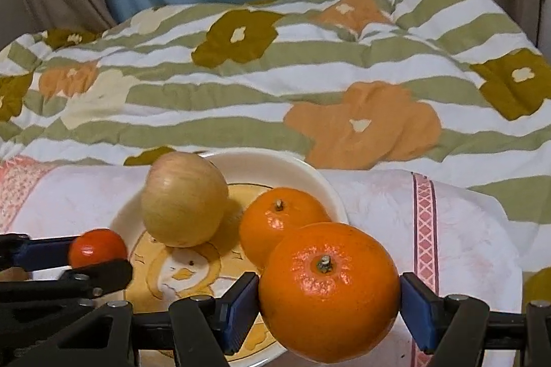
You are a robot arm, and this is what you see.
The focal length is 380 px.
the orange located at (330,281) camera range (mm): 119
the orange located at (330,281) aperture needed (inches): 2
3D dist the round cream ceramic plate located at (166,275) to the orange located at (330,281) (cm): 20
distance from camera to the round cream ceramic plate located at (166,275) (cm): 27
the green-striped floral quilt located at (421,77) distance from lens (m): 0.71
